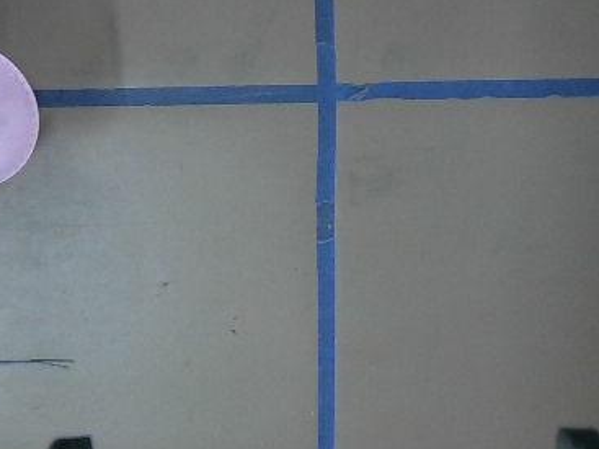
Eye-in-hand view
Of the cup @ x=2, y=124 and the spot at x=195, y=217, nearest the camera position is the cup @ x=2, y=124.
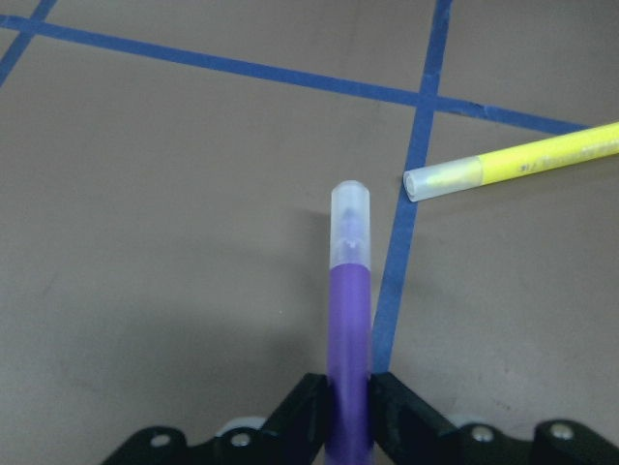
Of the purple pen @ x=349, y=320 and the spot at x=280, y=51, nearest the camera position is the purple pen @ x=349, y=320.
